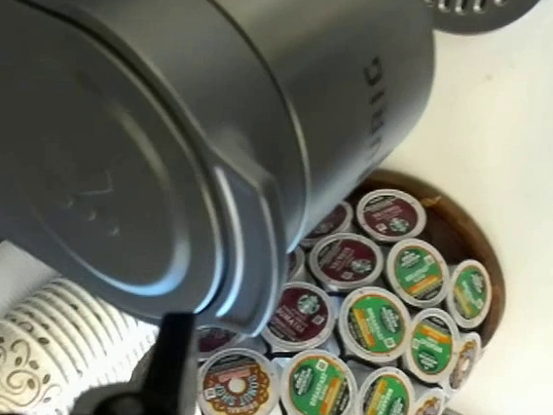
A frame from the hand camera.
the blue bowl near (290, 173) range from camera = Not visible
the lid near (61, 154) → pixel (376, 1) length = 0.12 m
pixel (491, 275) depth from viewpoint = 0.54 m
